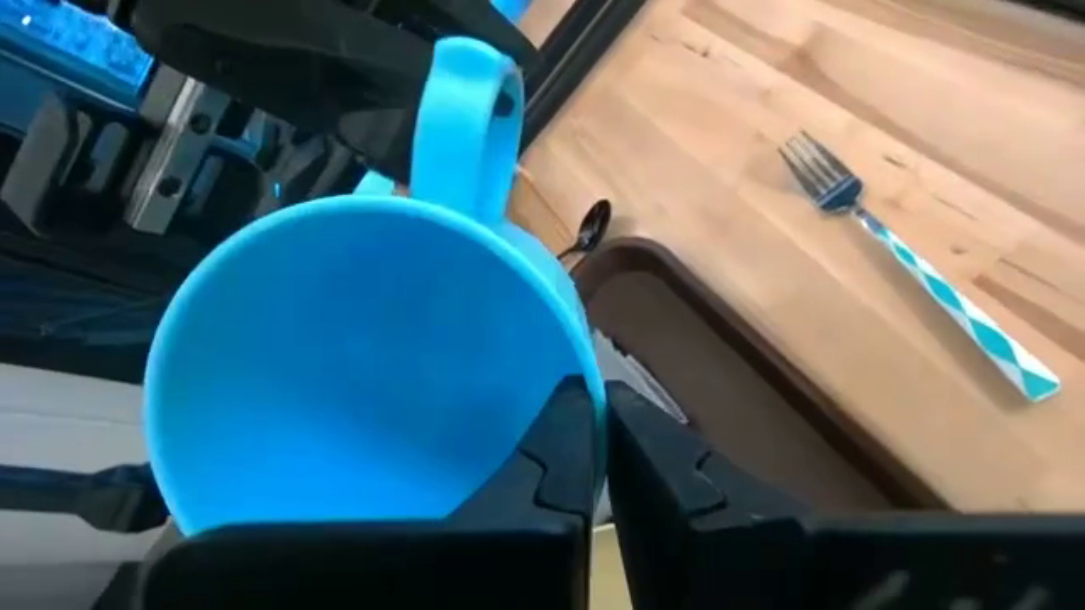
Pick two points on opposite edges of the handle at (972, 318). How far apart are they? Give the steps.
True span ≈ 13.8 cm
Opposite edges: (864, 210), (1050, 396)
Span in pixels = √((1050 − 864)² + (396 − 210)²) = 263 px
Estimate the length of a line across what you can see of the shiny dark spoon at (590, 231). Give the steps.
True span ≈ 5.2 cm
Opposite edges: (577, 252), (609, 203)
Span in pixels = √((609 − 577)² + (252 − 203)²) = 59 px
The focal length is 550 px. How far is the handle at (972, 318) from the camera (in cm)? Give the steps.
Distance from the camera = focal length × true span ÷ span in pixels = 550 × 13.8 ÷ 263 = 28.9 cm
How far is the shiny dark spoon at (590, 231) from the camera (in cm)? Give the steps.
Distance from the camera = focal length × true span ÷ span in pixels = 550 × 5.2 ÷ 59 = 48.5 cm
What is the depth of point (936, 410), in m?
0.294
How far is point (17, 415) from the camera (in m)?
2.388
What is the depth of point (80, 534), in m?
3.096
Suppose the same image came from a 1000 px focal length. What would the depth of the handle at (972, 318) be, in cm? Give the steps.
Distance from the camera = focal length × true span ÷ span in pixels = 1000 × 13.8 ÷ 263 = 52.5 cm
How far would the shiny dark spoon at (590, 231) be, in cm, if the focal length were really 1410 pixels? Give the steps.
Distance from the camera = focal length × true span ÷ span in pixels = 1410 × 5.2 ÷ 59 = 124.3 cm
